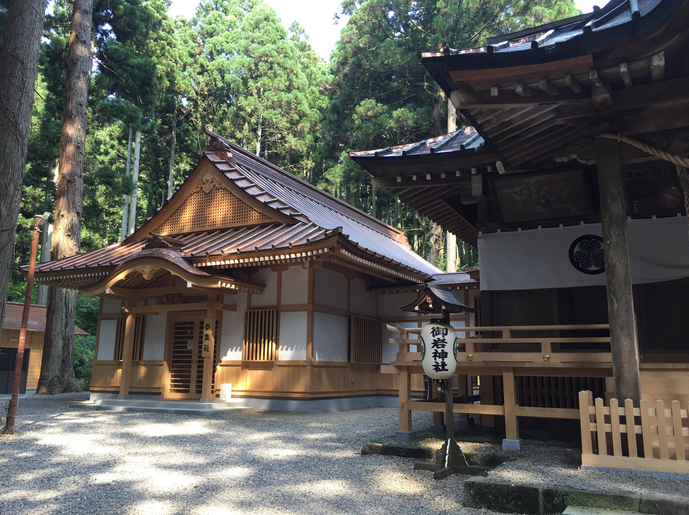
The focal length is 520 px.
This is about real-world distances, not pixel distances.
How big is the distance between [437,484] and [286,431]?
407 centimetres

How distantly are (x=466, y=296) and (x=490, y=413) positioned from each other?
313 inches

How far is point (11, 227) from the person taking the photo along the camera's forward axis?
6402 mm

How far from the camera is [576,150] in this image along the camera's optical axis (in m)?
5.52

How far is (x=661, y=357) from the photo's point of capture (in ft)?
20.8

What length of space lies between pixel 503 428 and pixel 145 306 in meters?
9.02

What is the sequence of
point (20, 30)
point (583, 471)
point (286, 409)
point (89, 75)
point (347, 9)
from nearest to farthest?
point (583, 471) → point (20, 30) → point (286, 409) → point (89, 75) → point (347, 9)

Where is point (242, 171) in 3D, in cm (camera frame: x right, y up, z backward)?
(-271, 227, -1366)

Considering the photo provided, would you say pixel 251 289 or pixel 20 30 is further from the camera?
pixel 251 289

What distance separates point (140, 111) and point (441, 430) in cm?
1474

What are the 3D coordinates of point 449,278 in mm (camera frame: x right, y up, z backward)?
(2970, -605, -14594)

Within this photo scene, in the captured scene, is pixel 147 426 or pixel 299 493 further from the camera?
pixel 147 426

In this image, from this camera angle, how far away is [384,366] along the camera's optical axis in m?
7.39

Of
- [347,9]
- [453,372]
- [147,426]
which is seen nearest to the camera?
[453,372]

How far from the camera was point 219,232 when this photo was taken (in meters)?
13.3

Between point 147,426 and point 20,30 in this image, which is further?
point 147,426

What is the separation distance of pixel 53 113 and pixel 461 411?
17.8m

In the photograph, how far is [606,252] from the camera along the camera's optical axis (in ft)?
16.5

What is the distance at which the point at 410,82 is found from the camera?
2759 centimetres

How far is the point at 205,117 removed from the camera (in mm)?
32875

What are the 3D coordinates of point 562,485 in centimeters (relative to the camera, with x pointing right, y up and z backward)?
(168, -176, -398)

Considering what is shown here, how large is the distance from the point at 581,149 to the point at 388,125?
67.0 ft

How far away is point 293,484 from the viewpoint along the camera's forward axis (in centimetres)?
493
